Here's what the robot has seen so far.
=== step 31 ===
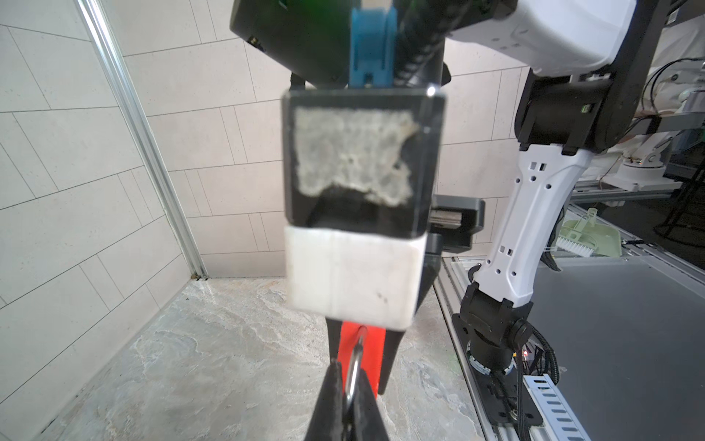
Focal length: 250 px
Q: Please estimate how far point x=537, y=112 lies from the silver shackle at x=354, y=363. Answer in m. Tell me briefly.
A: The distance is about 0.347 m.
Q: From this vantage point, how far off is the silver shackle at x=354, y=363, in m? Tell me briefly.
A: Roughly 0.091 m.
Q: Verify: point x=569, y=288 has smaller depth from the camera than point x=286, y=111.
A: no
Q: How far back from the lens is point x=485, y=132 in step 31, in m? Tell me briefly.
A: Roughly 0.577 m from the viewpoint.
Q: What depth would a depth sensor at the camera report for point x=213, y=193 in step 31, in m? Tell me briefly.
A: I'd say 0.712 m.
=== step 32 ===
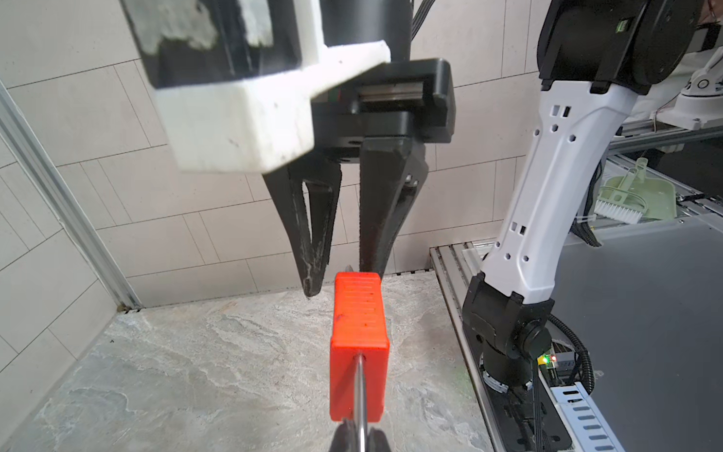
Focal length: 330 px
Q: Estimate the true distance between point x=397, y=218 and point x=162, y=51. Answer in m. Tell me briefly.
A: Roughly 0.118 m in a straight line.
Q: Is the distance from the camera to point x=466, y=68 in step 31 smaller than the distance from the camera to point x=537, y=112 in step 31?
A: no
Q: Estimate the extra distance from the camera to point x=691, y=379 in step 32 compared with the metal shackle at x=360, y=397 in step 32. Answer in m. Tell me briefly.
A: Estimated 0.300 m.
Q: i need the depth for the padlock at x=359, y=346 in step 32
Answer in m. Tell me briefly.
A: Depth: 0.113 m.
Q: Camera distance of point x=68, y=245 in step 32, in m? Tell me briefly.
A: Point x=68, y=245 in step 32 sits about 0.659 m away.
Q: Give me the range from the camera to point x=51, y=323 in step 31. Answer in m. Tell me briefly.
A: Somewhere near 0.464 m.
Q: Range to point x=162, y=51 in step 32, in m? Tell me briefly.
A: Somewhere near 0.075 m.
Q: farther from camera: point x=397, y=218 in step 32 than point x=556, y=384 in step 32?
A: no
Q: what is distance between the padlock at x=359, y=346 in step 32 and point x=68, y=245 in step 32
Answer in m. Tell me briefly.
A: Approximately 0.819 m.
